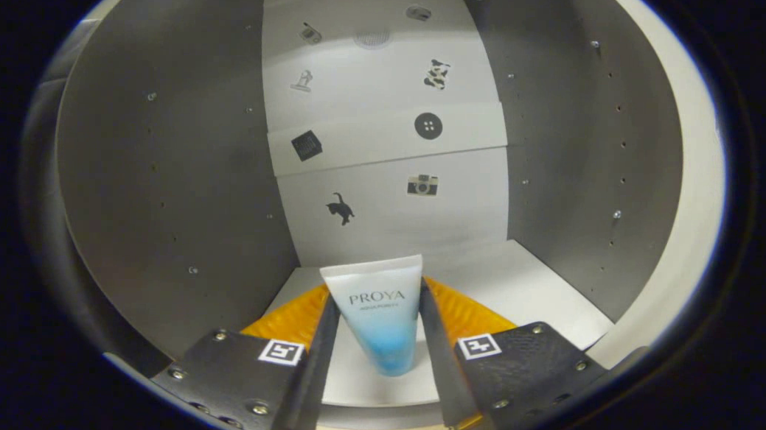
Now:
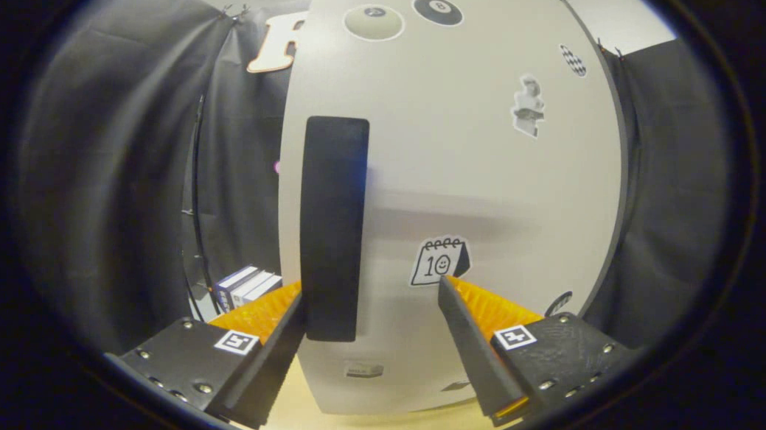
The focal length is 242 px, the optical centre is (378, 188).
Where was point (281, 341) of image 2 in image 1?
on the gripper
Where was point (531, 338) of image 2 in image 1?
on the gripper
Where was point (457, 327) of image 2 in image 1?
on the gripper
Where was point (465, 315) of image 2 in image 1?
on the gripper
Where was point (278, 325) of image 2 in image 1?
on the gripper
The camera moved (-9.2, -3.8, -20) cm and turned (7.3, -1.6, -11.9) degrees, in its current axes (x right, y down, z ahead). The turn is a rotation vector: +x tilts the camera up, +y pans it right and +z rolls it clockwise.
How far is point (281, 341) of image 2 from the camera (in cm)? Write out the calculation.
In image 1: it moves with the camera, so can't triangulate
Depth by eye: about 7.7 cm
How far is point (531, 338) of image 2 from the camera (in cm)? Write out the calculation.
In image 1: it moves with the camera, so can't triangulate
Depth by eye: about 5.9 cm
